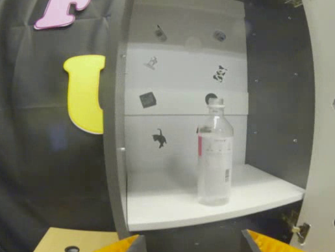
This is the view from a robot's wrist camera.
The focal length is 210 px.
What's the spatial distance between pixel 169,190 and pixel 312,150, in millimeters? Estimated: 317 mm.
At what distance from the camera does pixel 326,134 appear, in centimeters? Maybe 30.0 cm.
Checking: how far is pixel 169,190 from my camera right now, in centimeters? It's about 42.8 cm away.
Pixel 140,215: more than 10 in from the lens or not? Yes
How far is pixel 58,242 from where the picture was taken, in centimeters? The depth is 60.8 cm.
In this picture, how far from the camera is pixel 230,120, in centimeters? Close to 60.0 cm.
